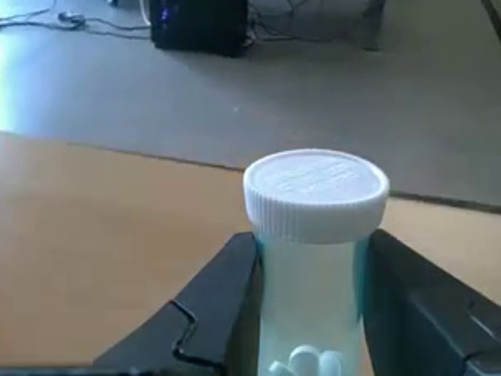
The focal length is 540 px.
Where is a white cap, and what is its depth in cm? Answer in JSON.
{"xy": [314, 191], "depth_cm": 9.5}
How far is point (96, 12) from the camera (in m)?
3.006
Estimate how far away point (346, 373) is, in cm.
10.9
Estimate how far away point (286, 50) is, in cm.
281.1
